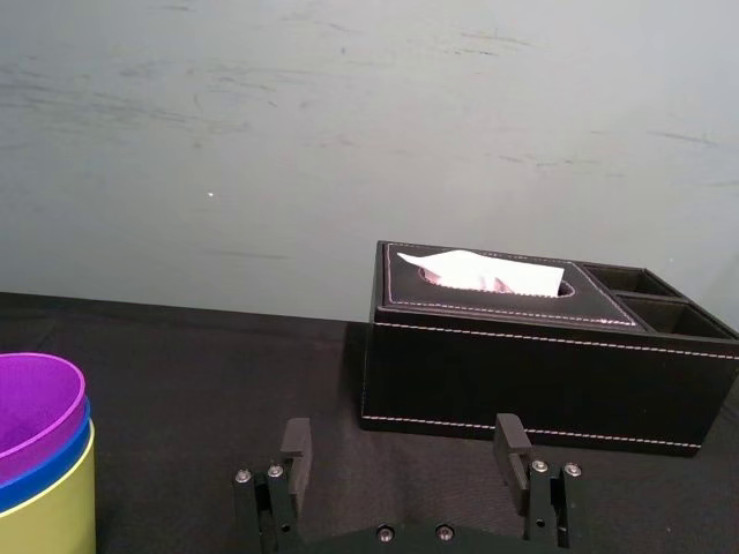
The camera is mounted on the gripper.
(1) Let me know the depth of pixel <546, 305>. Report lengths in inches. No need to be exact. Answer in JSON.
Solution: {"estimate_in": 12}
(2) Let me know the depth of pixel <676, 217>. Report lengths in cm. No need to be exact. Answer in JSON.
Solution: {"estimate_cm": 65}
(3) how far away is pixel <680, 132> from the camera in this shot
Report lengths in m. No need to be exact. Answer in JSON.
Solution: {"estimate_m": 0.61}
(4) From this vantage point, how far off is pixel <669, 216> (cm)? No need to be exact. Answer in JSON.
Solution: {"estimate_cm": 65}
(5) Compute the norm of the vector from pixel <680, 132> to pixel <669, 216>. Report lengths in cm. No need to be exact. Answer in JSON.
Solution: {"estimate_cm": 12}
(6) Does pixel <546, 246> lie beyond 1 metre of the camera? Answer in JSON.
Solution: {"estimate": false}
